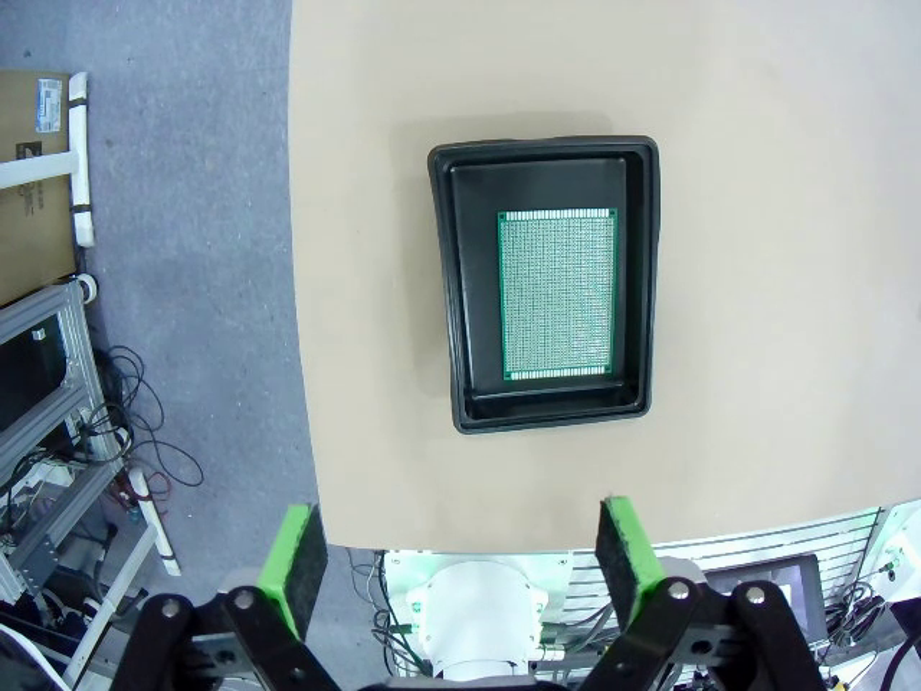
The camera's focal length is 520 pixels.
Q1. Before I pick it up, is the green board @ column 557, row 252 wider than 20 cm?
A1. No

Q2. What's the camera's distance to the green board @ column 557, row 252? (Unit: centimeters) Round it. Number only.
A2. 34

